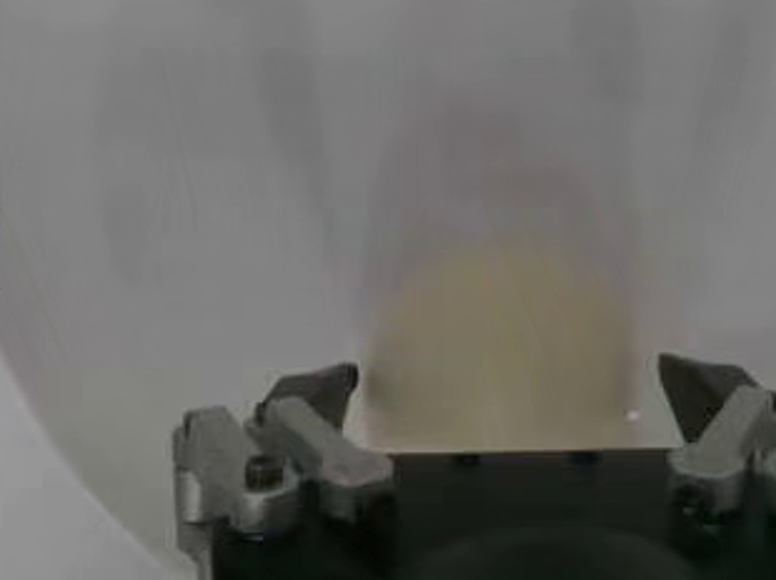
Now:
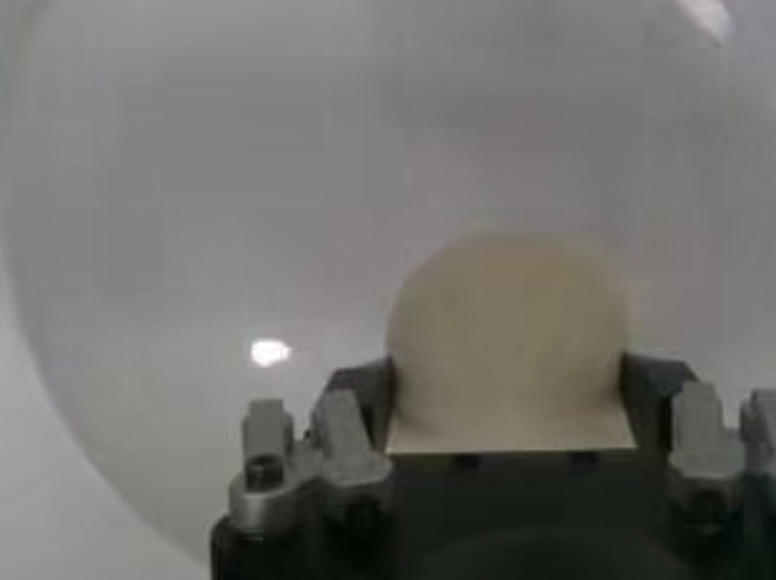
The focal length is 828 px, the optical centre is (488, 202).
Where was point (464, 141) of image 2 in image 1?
[521, 50]
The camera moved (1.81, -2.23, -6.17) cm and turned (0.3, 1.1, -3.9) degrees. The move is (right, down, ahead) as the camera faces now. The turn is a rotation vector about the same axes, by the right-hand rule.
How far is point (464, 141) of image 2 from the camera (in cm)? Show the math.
Match in image 1: (521, 50)
Lens distortion: small
With the camera's turn undone = (521, 50) rotated by (-0.3, -1.1, 3.9) degrees = (515, 57)
Parallax in y = 57 - 141 = -84 px
Pixels from centre = 57 - 202 = -145 px
Depth = (focal length * move down - pixels from centre * move ahead) / parallax = (828 * (-2.23) - (-145) * (-6.17)) / (-84) = (-1846.44 - 894.65) / (-84) = -2741.09 / (-84) = 32.6 cm
